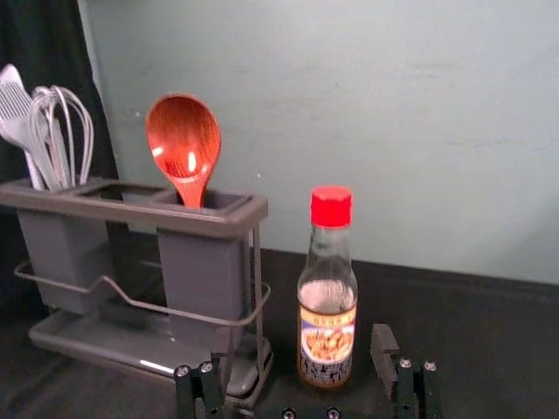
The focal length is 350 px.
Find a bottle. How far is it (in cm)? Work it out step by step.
Position in the image: (327, 287)
Endpoints: (298, 286), (356, 287)
Span in pixels = sqrt((356 - 298)^2 + (287 - 286)^2) = 58 px
Real span: about 4.4 cm
Depth = focal length * real span / span in pixels = 350 * 4.4 / 58 = 26.6 cm
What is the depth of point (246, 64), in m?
0.76
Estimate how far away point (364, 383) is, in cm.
30.1
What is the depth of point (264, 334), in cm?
36.1
